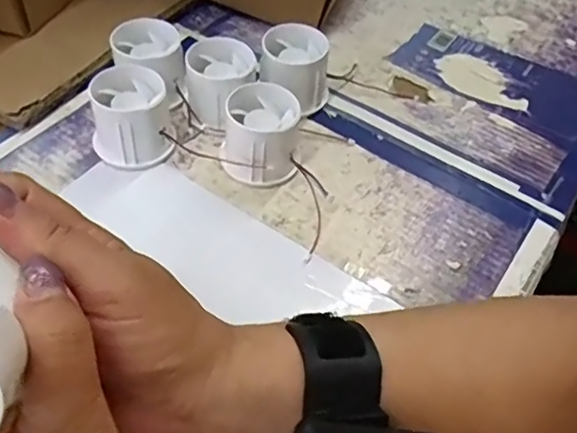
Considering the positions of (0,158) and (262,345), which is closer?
(262,345)

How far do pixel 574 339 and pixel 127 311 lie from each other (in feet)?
0.69

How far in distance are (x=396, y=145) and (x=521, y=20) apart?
0.790 feet

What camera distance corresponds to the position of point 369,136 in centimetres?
45.1

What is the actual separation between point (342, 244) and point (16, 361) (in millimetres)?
245

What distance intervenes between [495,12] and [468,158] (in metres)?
0.23

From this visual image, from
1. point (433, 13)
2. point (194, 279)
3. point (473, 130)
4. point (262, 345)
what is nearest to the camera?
point (262, 345)

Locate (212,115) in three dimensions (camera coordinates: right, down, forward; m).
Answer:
(-0.056, -0.074, 0.425)

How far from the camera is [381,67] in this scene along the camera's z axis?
1.676 ft

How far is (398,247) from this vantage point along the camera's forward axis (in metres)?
0.39

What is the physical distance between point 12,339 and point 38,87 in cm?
31.2

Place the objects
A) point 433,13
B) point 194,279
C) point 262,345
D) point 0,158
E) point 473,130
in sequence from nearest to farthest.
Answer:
point 262,345 → point 194,279 → point 0,158 → point 473,130 → point 433,13

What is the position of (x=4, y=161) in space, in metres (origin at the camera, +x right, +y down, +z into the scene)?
(-0.200, -0.038, 0.408)

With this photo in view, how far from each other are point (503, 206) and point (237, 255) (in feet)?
0.64

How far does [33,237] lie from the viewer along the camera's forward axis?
19.8 centimetres

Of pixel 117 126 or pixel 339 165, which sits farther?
pixel 339 165

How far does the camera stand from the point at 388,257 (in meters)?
0.38

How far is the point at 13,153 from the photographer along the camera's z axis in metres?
0.41

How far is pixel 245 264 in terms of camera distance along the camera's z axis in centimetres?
37.6

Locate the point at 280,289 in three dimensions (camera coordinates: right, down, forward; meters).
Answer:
(-0.005, 0.046, 0.365)

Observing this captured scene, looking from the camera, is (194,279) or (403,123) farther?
(403,123)

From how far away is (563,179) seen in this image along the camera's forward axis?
438 mm

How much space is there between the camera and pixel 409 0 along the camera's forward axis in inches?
23.13
